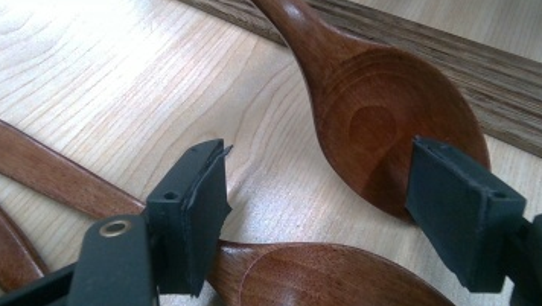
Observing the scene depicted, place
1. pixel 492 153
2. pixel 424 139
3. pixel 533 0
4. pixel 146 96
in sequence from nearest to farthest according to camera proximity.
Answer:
1. pixel 424 139
2. pixel 492 153
3. pixel 146 96
4. pixel 533 0

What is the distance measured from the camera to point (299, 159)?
12.2cm

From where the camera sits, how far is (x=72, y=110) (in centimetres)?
13.6

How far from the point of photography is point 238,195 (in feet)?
0.380

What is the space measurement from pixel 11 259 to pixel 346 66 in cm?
11.3

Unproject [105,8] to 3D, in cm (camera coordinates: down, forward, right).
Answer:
(-7.3, 16.8, -8.4)

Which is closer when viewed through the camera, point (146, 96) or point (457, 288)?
point (457, 288)

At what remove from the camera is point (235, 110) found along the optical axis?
0.439 ft

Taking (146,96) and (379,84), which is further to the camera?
(146,96)

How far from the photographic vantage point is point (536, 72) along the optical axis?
0.129 m

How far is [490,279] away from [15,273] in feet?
0.409

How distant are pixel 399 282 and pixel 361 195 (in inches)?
1.15

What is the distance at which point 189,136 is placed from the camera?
0.421 feet

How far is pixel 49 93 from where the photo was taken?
0.463 feet

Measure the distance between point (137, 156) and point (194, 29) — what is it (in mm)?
70

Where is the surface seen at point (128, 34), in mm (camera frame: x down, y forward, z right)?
(-56, 158, -68)

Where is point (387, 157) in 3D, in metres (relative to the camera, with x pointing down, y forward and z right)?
(0.001, 0.090, 0.032)

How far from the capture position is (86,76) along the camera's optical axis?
14.5cm

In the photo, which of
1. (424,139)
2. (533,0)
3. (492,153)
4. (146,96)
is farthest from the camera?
(533,0)

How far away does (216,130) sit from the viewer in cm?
12.9

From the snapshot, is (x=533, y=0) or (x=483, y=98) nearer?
(x=483, y=98)
